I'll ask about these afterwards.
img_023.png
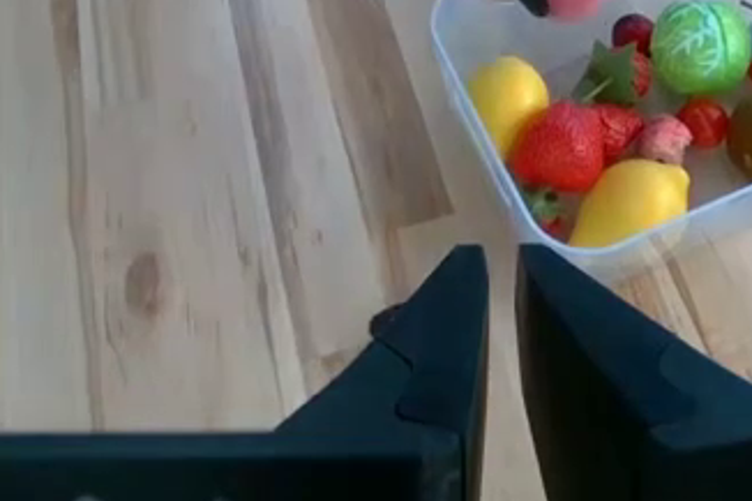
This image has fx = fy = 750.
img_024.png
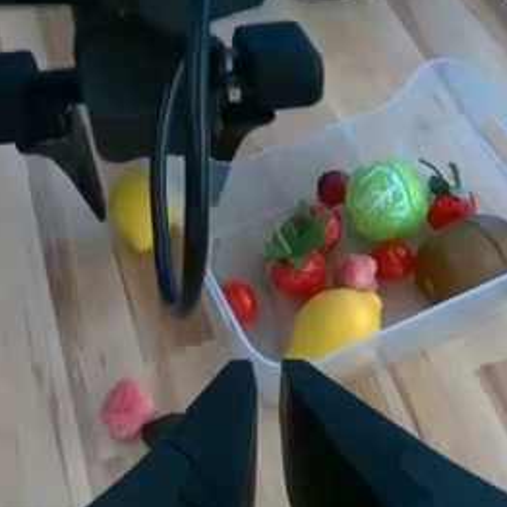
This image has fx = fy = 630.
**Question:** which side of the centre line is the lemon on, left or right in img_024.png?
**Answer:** right

